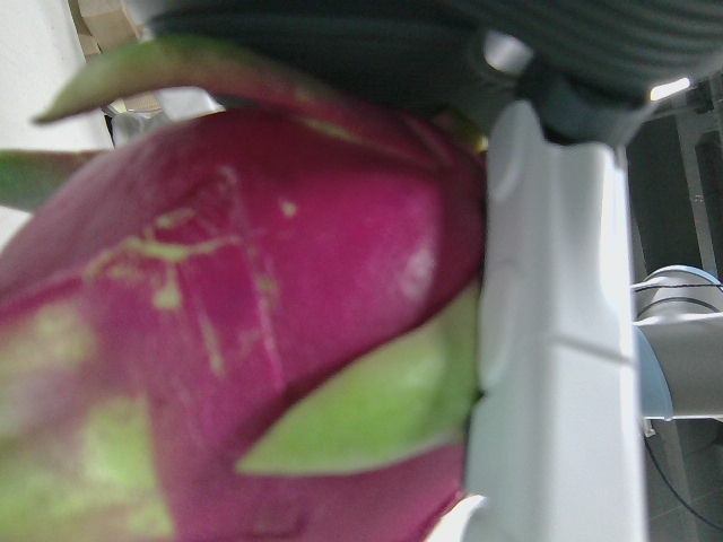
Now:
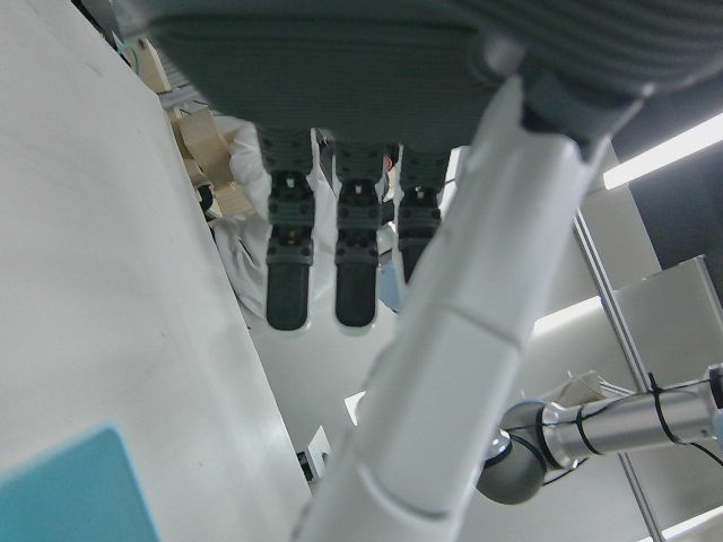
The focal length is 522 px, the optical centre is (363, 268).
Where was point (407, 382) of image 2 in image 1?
moved
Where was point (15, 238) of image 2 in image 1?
out of view
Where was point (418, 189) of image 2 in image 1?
moved
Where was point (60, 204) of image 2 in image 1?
out of view
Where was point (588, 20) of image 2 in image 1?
on the gripper
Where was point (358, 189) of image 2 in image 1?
moved
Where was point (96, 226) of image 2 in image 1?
out of view
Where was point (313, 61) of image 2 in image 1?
moved
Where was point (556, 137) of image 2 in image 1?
moved
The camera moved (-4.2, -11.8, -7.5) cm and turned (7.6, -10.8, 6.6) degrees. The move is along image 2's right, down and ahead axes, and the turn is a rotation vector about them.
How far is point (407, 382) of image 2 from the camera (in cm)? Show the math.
Match in image 1: it moved, so can't triangulate
Estimated depth: about 6.6 cm
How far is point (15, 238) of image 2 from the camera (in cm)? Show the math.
Match in image 1: out of view, so can't triangulate
Estimated depth: about 40.1 cm
